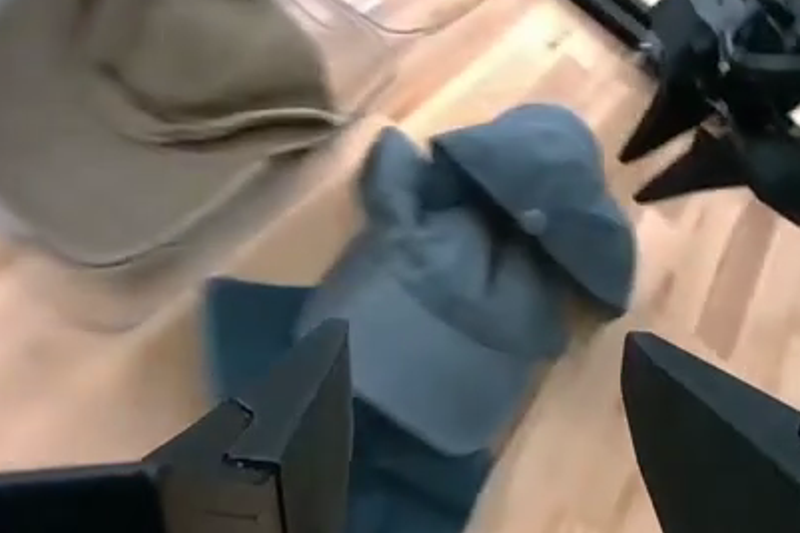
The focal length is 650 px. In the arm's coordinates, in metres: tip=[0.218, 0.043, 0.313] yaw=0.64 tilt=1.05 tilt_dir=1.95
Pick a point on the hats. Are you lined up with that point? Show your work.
Hats: at (491, 266)
Going straight down, the gripper lands: below the image
Gap right in the image ≈ 0.120 m
Gap up in the image ≈ 0.216 m
Image right, in the arm's axes = (cos(yaw), sin(yaw)) = (cos(0.64), sin(0.64)) = (0.802, 0.597)
Image up, in the arm's axes = (-sin(yaw), cos(yaw)) = (-0.597, 0.802)
Move = gap right * image right + gap up * image up = 0.120 * (0.802, 0.597) + 0.216 * (-0.597, 0.802) = (-0.033, 0.245) m
Target = tip + move = (0.218, 0.043) + (-0.033, 0.245) = (0.185, 0.288) m
Distance to move = sqrt((-0.033)^2 + 0.245^2) = 0.247 m
Lined up (within 0.02 m)? 0.247 >= 0.02, so no
